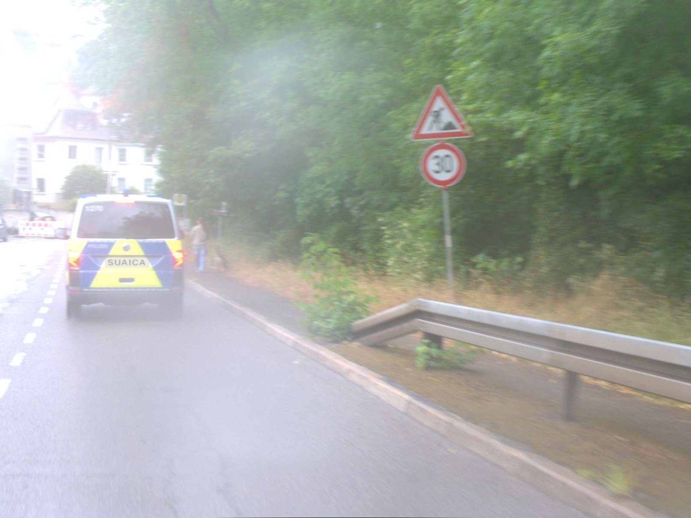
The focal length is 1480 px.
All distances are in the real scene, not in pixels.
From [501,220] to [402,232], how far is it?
24.1ft

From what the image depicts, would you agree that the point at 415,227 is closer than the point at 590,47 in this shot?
No

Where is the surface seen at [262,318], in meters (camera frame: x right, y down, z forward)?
(-1.28, 0.92, 22.88)

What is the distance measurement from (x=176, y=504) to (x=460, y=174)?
12.5 meters

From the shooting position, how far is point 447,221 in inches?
863

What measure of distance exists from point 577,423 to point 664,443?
31.2 inches

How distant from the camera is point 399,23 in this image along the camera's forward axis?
25.6 metres

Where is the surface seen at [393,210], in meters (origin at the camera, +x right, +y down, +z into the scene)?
(0.94, -0.95, 29.10)

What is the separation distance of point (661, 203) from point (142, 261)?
8.21 meters

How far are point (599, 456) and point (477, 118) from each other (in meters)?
13.4

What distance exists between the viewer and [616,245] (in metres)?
20.3

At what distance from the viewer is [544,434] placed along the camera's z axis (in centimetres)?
981

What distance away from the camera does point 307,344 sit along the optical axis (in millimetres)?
17659

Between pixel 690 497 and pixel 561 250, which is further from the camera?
pixel 561 250

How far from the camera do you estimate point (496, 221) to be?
21569 mm

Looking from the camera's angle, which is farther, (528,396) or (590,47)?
(590,47)

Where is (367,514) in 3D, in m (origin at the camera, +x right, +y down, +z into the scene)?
(0.12, 1.33, 7.77)

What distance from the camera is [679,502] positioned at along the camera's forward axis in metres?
7.31

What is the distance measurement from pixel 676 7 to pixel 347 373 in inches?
188

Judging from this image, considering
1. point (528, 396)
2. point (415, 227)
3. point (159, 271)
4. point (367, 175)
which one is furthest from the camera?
point (367, 175)

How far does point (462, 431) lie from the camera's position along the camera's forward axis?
406 inches

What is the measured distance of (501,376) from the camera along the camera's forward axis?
13.7 m

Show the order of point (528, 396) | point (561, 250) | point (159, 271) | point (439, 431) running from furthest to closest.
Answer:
point (159, 271), point (561, 250), point (528, 396), point (439, 431)
